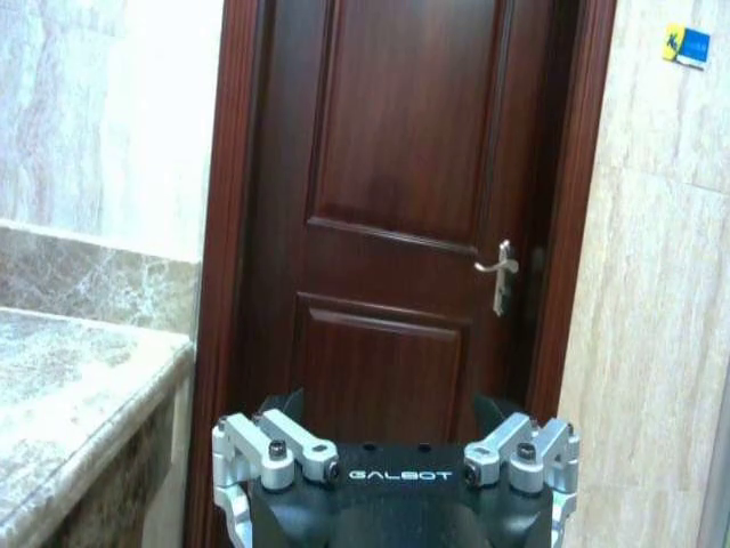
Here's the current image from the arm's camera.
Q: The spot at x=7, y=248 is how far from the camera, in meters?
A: About 0.706 m.
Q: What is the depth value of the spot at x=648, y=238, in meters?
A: About 0.904 m.
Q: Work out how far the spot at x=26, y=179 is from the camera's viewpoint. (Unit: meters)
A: About 0.723 m.
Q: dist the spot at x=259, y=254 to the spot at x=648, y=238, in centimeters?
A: About 94.0 cm.
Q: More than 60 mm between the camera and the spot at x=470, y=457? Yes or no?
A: Yes.
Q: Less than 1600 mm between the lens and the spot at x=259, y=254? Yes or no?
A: Yes.
